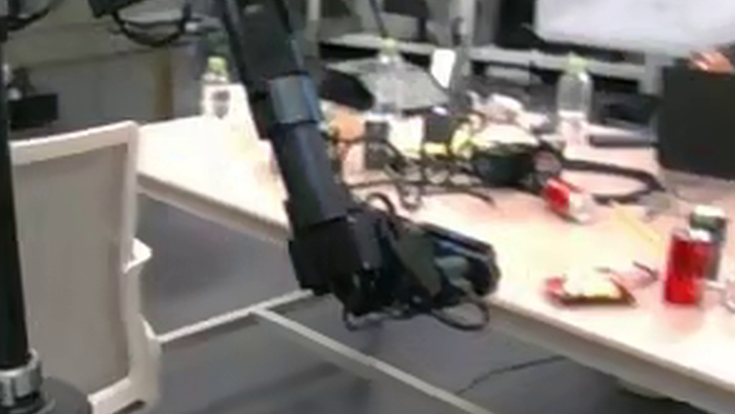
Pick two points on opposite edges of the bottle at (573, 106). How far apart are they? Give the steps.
Actual span ≈ 19.4 cm
Edge pixels: (573, 56), (573, 146)
Span in the image = 146 - 56 = 90 px
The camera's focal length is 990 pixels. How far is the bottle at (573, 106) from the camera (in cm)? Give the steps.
Depth = focal length × actual span / span in the image = 990 × 19.4 / 90 = 213.4 cm
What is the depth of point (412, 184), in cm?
194.8
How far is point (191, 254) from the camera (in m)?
3.781
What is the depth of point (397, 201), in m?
1.867
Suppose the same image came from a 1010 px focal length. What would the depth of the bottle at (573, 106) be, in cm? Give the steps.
Depth = focal length × actual span / span in the image = 1010 × 19.4 / 90 = 217.7 cm
